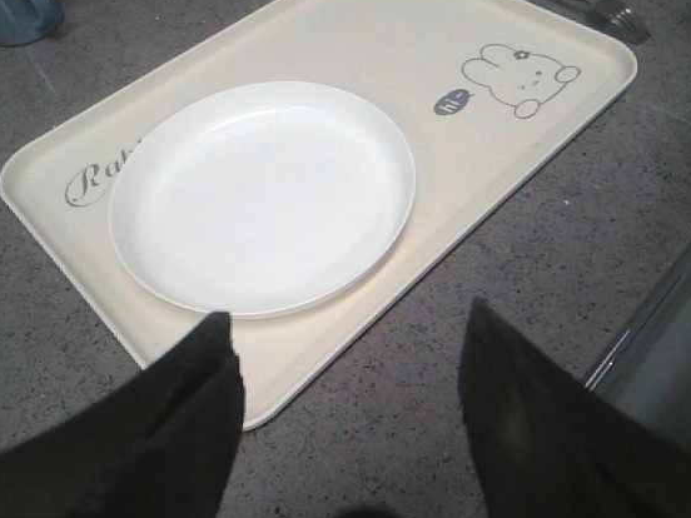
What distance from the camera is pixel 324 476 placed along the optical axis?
289 mm

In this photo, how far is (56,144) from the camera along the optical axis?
1.404 feet

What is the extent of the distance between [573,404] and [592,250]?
0.917 feet

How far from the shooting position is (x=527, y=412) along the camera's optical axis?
0.090 meters

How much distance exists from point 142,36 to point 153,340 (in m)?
0.291

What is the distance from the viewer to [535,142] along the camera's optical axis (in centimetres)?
39.0

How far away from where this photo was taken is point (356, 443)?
29.6cm

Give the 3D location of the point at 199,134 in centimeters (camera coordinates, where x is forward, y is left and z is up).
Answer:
(41.4, 9.9, 8.5)

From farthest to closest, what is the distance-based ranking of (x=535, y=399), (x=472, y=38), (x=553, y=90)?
1. (x=472, y=38)
2. (x=553, y=90)
3. (x=535, y=399)

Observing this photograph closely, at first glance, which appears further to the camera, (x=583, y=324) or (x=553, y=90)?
(x=553, y=90)

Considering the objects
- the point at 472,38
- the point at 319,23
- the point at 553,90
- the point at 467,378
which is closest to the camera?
the point at 467,378

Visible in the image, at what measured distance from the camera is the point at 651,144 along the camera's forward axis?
1.247ft

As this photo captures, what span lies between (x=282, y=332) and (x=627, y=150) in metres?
0.240

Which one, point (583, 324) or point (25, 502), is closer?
point (25, 502)

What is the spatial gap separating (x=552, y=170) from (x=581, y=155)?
0.022 meters

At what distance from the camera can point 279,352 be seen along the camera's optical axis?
32.5 cm

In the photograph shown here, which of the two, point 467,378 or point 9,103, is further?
point 9,103

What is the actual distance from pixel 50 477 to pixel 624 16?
49.8 cm

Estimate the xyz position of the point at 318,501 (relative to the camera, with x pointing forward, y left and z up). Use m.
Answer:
(0.283, 0.012, -0.107)

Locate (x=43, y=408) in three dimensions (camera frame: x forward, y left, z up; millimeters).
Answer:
(323, 153, -75)

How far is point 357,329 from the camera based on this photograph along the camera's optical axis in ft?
1.052

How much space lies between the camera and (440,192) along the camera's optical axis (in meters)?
0.374

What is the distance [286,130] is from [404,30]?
0.452 ft
